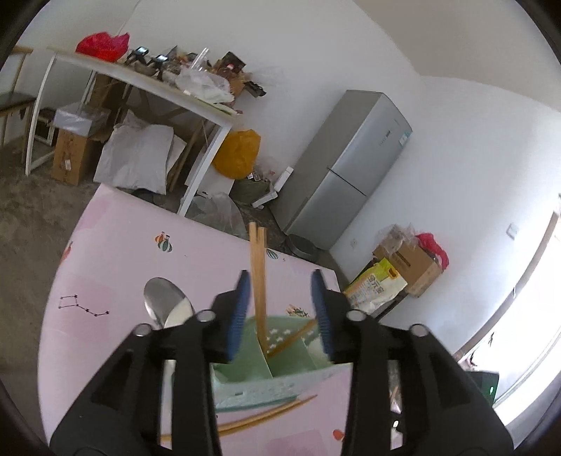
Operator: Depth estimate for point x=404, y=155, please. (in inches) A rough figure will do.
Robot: 75 in.
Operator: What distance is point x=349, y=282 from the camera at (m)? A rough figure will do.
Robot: 2.00 m.
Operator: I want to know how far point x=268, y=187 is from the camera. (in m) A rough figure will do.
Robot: 2.15 m.
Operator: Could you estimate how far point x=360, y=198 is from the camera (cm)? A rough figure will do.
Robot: 206 cm.
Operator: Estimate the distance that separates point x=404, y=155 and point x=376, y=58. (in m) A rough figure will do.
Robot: 1.27 m.
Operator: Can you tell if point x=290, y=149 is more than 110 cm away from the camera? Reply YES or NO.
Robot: YES.
